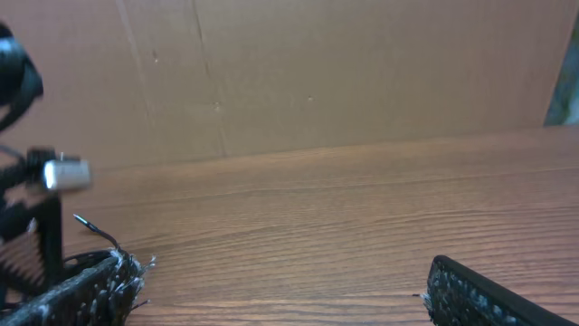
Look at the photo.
> Which is closest to the camera between the point at [513, 53] and the point at [183, 256]?
The point at [183, 256].
> Please determine how far apart the point at [420, 286] and the point at [393, 248] are.
About 2.2in.
> Let me know whether the point at [491, 221] is farther from the camera than 6.1in. (Y/N)
Y.
> From the camera, how far is the point at [549, 280]?
About 11.1in.
